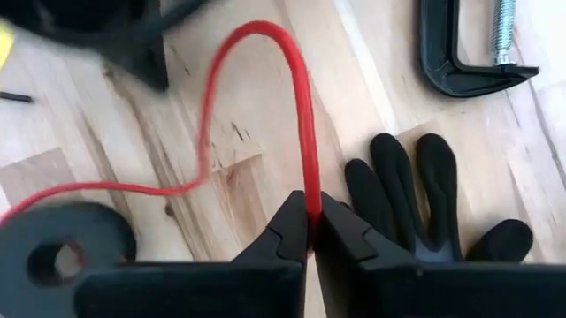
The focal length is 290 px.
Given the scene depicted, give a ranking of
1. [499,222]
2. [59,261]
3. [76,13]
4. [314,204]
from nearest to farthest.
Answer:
[314,204] < [76,13] < [59,261] < [499,222]

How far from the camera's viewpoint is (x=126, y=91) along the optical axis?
0.199 metres

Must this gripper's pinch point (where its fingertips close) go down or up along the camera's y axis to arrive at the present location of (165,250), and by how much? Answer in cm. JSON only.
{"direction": "down", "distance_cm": 4.8}

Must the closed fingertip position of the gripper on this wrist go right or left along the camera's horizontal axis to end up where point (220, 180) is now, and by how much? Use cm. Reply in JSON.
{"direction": "left", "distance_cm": 5.5}

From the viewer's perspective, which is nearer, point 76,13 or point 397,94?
point 76,13

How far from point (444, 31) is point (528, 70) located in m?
0.064

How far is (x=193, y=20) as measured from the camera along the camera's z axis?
0.203 metres

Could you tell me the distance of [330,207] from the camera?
89mm

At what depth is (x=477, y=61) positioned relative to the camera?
0.224m

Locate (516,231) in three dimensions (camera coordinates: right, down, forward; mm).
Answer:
(172, 55, 208)

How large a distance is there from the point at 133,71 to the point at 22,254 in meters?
0.128

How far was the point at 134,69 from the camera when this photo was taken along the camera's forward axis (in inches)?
6.80

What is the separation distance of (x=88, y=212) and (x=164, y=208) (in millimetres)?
45

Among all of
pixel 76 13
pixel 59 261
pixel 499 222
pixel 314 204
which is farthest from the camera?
pixel 499 222

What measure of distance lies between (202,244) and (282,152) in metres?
0.087

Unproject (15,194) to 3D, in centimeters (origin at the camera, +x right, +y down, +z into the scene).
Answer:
(-18.0, 2.6, 19.1)

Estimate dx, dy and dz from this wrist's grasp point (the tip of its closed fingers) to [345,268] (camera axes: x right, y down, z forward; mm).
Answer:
(4, 8, -43)

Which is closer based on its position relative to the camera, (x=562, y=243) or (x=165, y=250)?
(x=165, y=250)

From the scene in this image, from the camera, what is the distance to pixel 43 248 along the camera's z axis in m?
0.176

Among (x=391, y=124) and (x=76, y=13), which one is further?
(x=391, y=124)

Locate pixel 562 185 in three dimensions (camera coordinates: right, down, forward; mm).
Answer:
(230, 24, 233)

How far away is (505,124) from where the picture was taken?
228 mm

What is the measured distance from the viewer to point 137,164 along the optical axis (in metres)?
0.199

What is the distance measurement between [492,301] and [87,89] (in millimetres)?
237

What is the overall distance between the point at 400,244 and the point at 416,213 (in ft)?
0.081

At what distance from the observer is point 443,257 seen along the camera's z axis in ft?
0.659

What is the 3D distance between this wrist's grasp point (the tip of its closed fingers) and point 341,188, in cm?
11.0
